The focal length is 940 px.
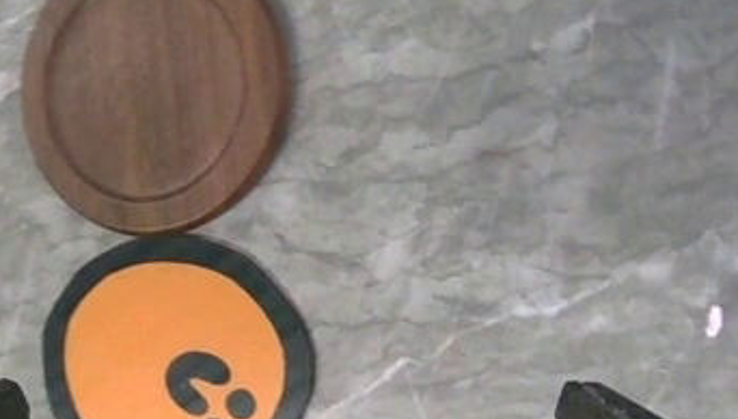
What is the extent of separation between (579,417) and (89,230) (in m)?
0.20

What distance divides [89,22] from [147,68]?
2.5cm

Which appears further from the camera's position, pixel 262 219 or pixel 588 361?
pixel 262 219

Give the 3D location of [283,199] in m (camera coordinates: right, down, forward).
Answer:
(-0.026, -0.003, 0.279)

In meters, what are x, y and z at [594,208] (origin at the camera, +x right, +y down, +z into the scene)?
(0.060, 0.000, 0.255)

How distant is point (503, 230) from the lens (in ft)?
0.86

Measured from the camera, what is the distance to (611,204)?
0.832 feet

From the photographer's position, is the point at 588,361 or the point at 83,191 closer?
the point at 588,361

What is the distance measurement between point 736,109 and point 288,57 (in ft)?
0.41

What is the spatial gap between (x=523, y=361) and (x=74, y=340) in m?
0.14

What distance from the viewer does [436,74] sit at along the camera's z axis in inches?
10.53

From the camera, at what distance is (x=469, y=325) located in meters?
0.26

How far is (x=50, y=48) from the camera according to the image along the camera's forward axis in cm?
29.5

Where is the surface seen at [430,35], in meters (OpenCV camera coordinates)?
(0.017, -0.048, 0.268)

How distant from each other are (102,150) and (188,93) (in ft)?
0.11

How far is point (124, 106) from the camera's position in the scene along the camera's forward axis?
0.943 ft

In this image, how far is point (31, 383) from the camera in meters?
0.30

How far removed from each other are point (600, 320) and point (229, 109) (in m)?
0.12

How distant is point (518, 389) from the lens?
0.26m

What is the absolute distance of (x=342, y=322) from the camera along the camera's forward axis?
273 mm
